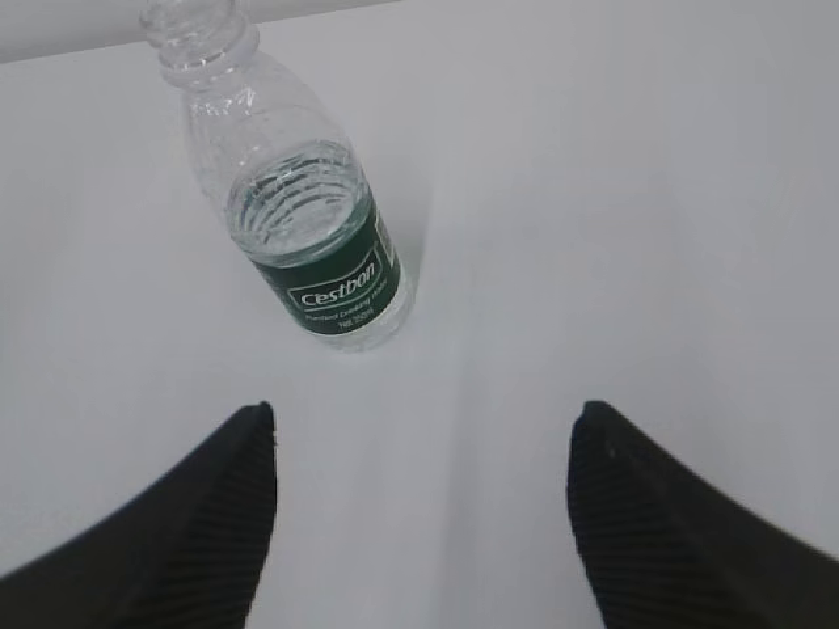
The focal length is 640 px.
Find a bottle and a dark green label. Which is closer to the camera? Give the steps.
Bottle: at (278, 169), depth ≈ 23.3 cm
Dark green label: at (336, 294), depth ≈ 27.3 cm
Compare the depths: 23.3 < 27.3
Answer: bottle
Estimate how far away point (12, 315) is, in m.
0.390
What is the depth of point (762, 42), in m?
0.373
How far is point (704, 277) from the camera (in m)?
0.299
